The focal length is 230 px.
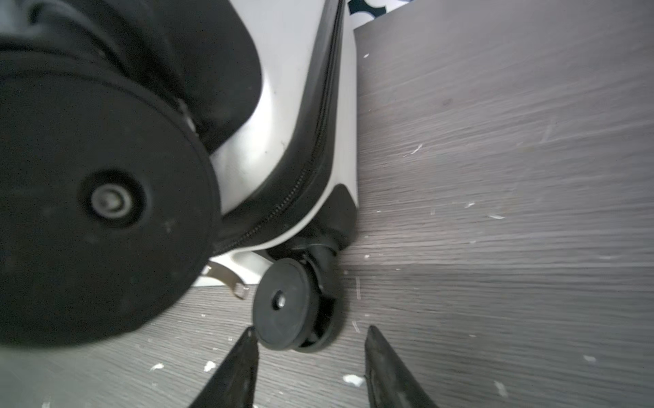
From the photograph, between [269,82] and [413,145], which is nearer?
[269,82]

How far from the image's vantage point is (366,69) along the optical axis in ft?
1.108

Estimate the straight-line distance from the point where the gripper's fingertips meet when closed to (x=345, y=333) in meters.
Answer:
0.087

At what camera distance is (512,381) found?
0.392 feet

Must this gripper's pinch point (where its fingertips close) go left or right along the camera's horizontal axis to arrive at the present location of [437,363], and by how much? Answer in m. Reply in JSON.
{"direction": "right", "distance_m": 0.075}

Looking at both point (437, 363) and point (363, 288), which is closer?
point (437, 363)

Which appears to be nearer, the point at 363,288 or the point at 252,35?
the point at 252,35

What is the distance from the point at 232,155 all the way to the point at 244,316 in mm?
173

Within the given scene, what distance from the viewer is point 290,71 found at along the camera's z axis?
0.374 feet

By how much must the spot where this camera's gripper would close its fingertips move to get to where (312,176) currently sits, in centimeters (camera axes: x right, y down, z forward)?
(0.0, -6.4, 2.5)

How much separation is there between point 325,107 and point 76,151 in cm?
11.0

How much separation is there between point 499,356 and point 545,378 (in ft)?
0.060

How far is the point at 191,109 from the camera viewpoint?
83 millimetres

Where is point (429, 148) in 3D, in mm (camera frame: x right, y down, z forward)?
(109, -50, 216)

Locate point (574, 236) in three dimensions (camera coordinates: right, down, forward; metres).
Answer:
(0.157, 0.017, 0.137)

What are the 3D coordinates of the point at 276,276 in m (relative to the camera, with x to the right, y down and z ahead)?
(-0.027, 0.048, 0.165)

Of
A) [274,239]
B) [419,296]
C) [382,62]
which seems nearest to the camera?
[274,239]

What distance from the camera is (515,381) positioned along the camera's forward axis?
0.119m

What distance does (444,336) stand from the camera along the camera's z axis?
0.141 meters

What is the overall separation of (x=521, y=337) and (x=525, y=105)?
0.570 feet

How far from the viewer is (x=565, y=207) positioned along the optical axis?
146 millimetres

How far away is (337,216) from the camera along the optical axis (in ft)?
0.545

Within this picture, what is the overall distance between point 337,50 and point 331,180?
0.097 meters

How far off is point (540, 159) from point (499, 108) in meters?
0.062

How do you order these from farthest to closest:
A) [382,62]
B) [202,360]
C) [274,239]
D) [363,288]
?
[382,62]
[202,360]
[363,288]
[274,239]

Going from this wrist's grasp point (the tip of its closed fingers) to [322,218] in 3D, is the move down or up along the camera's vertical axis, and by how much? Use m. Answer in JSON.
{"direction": "up", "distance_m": 0.042}

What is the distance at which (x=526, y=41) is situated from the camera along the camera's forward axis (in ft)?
0.747
